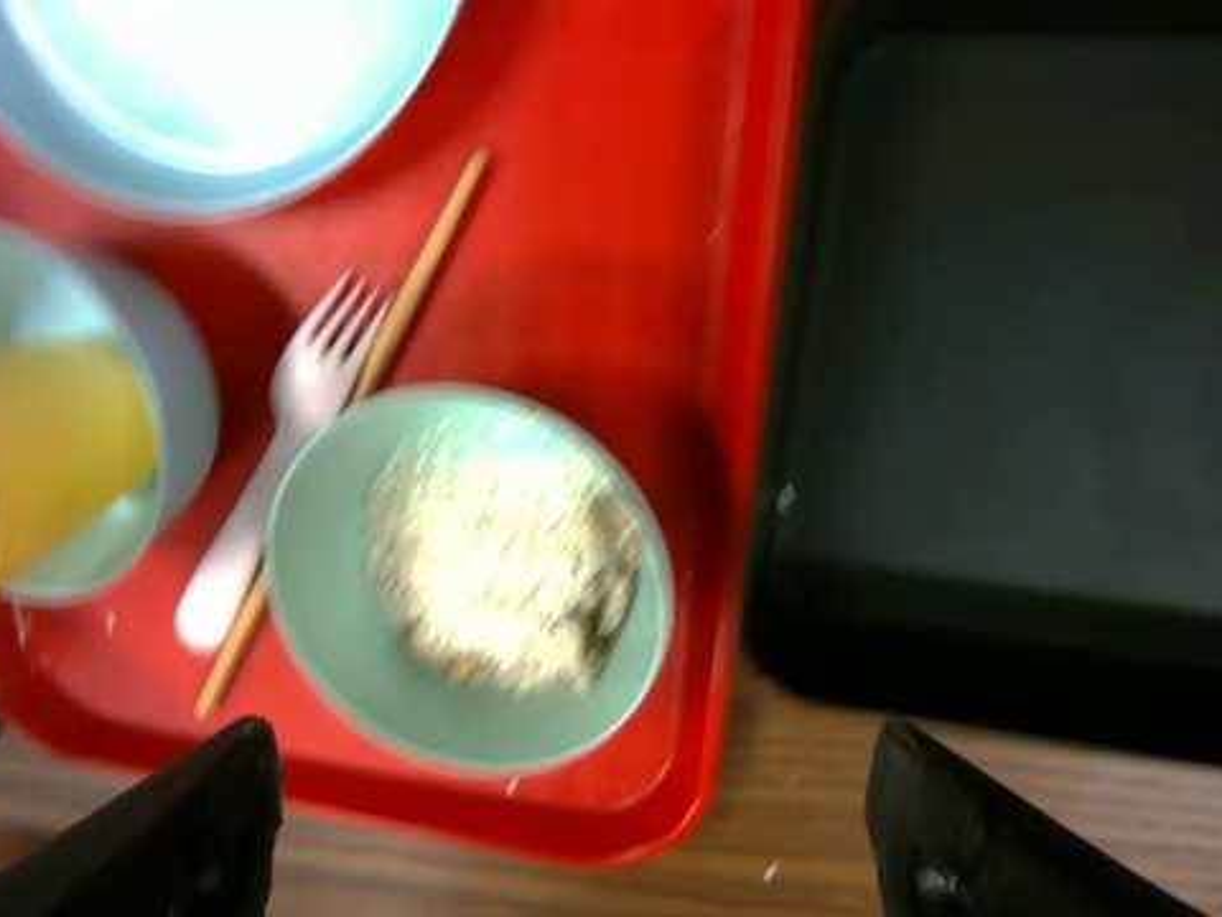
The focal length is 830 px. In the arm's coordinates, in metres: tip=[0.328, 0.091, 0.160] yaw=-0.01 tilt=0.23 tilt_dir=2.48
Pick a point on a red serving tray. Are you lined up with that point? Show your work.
Red serving tray: at (627, 98)
Going straight down, the gripper lands at: (674, 417)
Offset right in the picture ~ -0.017 m
Offset up in the picture ~ 0.090 m
Picture right, in the arm's axes = (cos(yaw), sin(yaw)) = (cos(-0.01), sin(-0.01)) = (1.000, -0.010)
Picture up, in the arm's axes = (-sin(yaw), cos(yaw)) = (0.010, 1.000)
Move = offset right * picture right + offset up * picture up = -0.017 * (1.000, -0.010) + 0.090 * (0.010, 1.000) = (-0.016, 0.090) m
Goal = tip + move = (0.328, 0.091) + (-0.016, 0.090) = (0.312, 0.181) m
Distance to move = sqrt((-0.016)**2 + 0.090**2) = 0.091 m
Lined up (within 0.02 m)? 0.091 >= 0.02, so no
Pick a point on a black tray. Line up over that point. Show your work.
Black tray: at (1075, 518)
Going straight down, the gripper lands at: (674, 417)
Offset right in the picture ~ 0.116 m
Offset up in the picture ~ -0.023 m
Picture right, in the arm's axes = (cos(yaw), sin(yaw)) = (cos(-0.01), sin(-0.01)) = (1.000, -0.010)
Picture up, in the arm's axes = (-sin(yaw), cos(yaw)) = (0.010, 1.000)
Move = offset right * picture right + offset up * picture up = 0.116 * (1.000, -0.010) + (-0.023) * (0.010, 1.000) = (0.116, -0.024) m
Goal = tip + move = (0.328, 0.091) + (0.116, -0.024) = (0.444, 0.067) m
Distance to move = sqrt(0.116**2 + (-0.024)**2) = 0.118 m
Lined up to begin with (within 0.02 m)? 0.118 >= 0.02, so no
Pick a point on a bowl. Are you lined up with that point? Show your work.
Bowl: at (474, 729)
Going straight down, the gripper lands at: (674, 417)
Offset right in the picture ~ -0.058 m
Offset up in the picture ~ -0.102 m
Picture right, in the arm's axes = (cos(yaw), sin(yaw)) = (cos(-0.01), sin(-0.01)) = (1.000, -0.010)
Picture up, in the arm's axes = (-sin(yaw), cos(yaw)) = (0.010, 1.000)
Move = offset right * picture right + offset up * picture up = -0.058 * (1.000, -0.010) + (-0.102) * (0.010, 1.000) = (-0.059, -0.101) m
Goal = tip + move = (0.328, 0.091) + (-0.059, -0.101) = (0.269, -0.010) m
Distance to move = sqrt((-0.059)**2 + (-0.101)**2) = 0.117 m
Lined up (within 0.02 m)? 0.117 >= 0.02, so no
